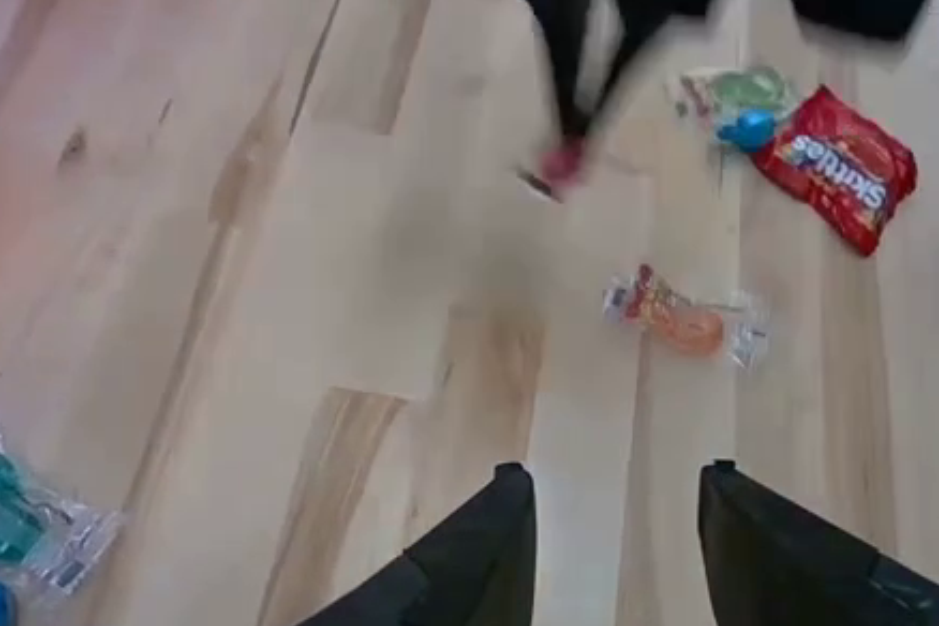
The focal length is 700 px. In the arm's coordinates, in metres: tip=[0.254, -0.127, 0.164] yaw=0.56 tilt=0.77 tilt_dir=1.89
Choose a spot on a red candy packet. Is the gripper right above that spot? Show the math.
Red candy packet: at (835, 161)
Going straight down, the gripper lands at: (482, 591)
Error right in the picture ≈ 0.172 m
Error up in the picture ≈ 0.217 m
Picture right, in the arm's axes = (cos(yaw), sin(yaw)) = (cos(0.56), sin(0.56)) = (0.847, 0.531)
Picture up, in the arm's axes = (-sin(yaw), cos(yaw)) = (-0.531, 0.847)
Move = error right × picture right + error up × picture up = 0.172 × (0.847, 0.531) + 0.217 × (-0.531, 0.847) = (0.030, 0.275) m
Target = tip + move = (0.254, -0.127) + (0.030, 0.275) = (0.284, 0.148) m
Distance to move = √(0.030² + 0.275²) = 0.277 m
Lined up (within 0.02 m)? 0.277 ≥ 0.02, so no
